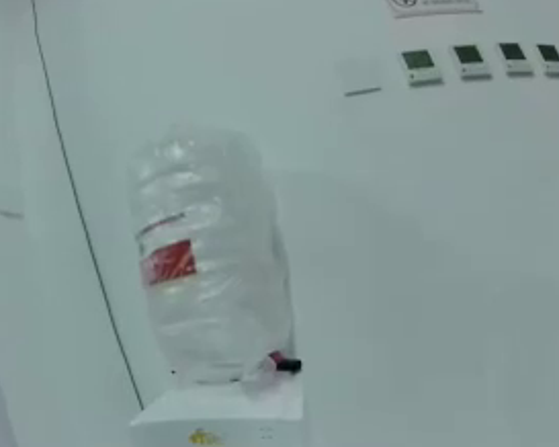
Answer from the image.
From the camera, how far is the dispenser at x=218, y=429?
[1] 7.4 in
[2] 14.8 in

2

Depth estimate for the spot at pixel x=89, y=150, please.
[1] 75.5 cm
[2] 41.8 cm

1

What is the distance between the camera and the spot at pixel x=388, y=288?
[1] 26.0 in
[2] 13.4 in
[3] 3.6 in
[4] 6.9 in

1

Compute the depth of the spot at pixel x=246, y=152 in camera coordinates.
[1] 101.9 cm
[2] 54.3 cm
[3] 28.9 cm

2

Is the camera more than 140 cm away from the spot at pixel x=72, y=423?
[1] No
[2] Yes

1

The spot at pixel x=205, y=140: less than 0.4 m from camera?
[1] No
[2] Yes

1

